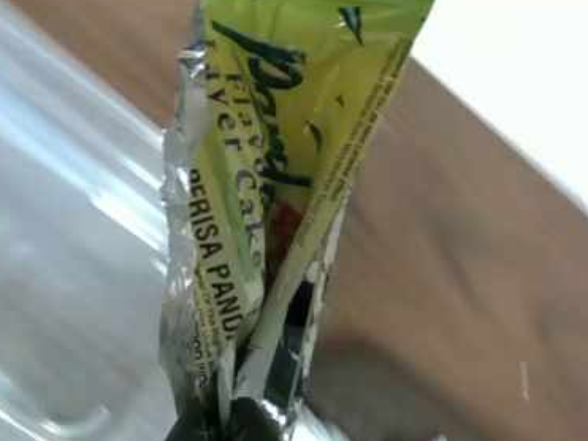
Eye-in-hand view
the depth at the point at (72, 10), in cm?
29.3 centimetres

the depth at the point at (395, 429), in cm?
31.1 centimetres

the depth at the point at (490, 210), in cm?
38.7 centimetres

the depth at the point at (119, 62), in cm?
29.8 centimetres

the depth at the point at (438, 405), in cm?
32.7 centimetres

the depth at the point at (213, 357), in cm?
8.3 centimetres

